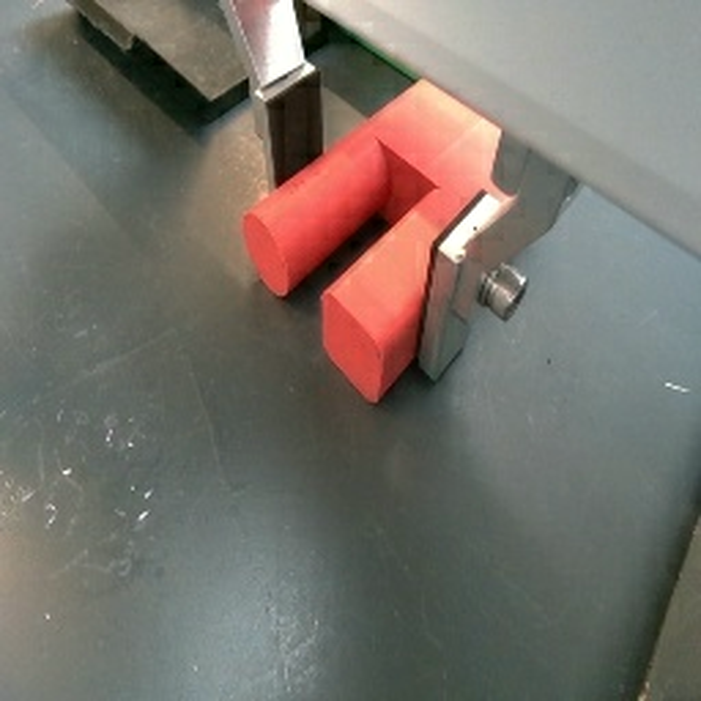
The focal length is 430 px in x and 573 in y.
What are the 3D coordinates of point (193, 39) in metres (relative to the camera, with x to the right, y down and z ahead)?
(-0.074, -0.115, 0.209)

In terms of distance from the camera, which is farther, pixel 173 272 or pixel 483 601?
pixel 173 272

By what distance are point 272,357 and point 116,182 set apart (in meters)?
0.094

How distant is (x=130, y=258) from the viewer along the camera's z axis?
0.505 feet

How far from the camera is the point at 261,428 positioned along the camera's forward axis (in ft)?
0.413

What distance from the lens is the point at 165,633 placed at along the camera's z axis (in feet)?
0.332

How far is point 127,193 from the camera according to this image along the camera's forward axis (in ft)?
0.556

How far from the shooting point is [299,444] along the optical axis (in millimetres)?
124

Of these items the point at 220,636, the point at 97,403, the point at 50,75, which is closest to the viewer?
the point at 220,636

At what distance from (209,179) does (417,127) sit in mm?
85

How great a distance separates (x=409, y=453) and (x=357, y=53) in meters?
0.170

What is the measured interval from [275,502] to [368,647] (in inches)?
1.43

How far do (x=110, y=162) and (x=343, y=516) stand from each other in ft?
0.485

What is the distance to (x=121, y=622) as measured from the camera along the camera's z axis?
10.2 cm

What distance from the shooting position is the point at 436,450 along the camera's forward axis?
4.89 inches

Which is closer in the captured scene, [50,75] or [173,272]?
[173,272]

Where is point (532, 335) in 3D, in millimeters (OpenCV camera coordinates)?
(64, -4, 144)

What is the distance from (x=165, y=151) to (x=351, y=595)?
15.4cm

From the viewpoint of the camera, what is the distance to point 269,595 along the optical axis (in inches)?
4.16

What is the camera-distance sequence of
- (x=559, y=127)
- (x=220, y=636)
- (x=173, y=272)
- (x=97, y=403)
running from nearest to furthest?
(x=559, y=127), (x=220, y=636), (x=97, y=403), (x=173, y=272)

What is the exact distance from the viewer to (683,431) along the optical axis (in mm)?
129

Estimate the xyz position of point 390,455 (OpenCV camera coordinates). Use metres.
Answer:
(0.014, 0.023, 0.123)

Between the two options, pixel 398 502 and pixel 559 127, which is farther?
pixel 398 502
